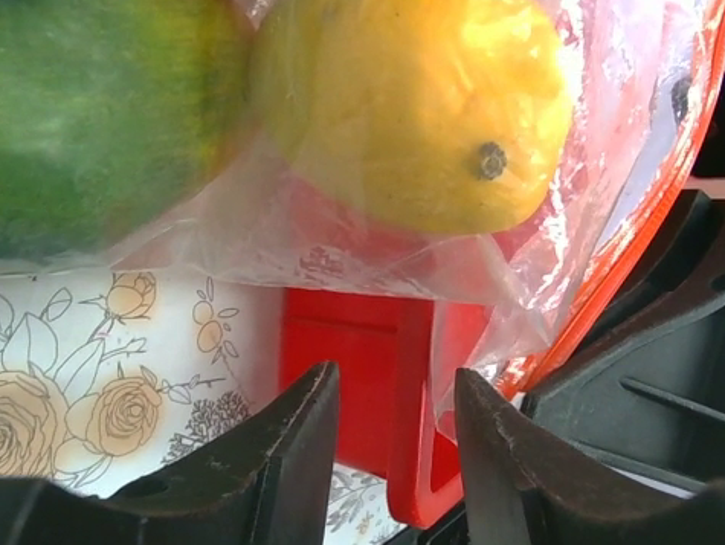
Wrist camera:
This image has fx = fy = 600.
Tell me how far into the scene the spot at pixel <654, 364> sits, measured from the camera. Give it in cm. 16.6 cm or so.
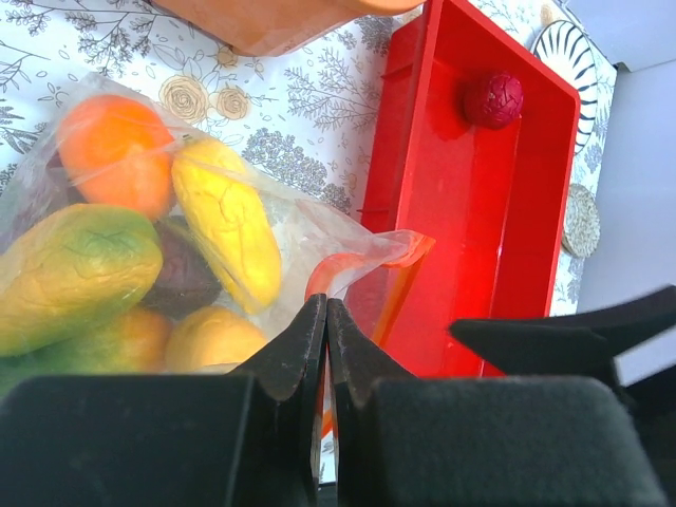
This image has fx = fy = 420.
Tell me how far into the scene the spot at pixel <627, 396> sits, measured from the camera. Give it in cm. 21.9 cm or so.
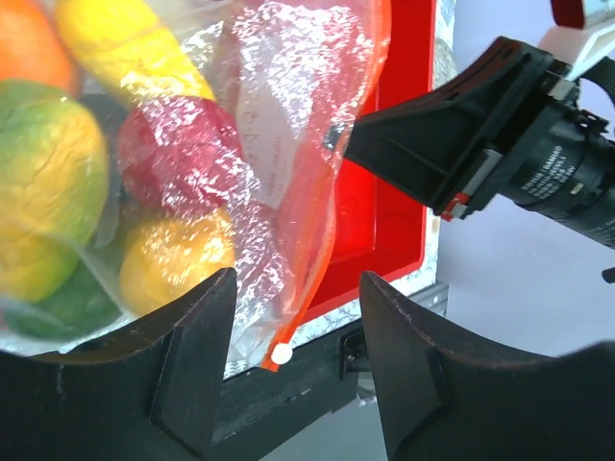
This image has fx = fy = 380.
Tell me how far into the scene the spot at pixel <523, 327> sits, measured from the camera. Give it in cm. 73.6 cm or so.
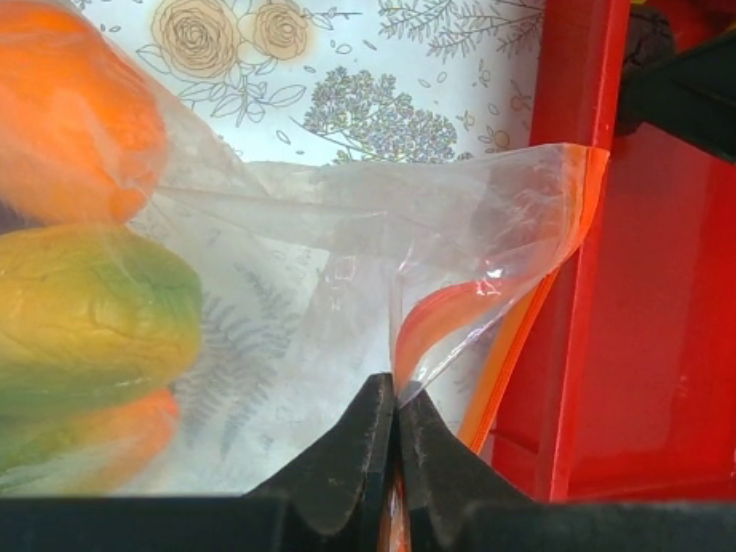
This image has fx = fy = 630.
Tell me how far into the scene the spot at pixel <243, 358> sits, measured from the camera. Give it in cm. 32.2 cm or so.
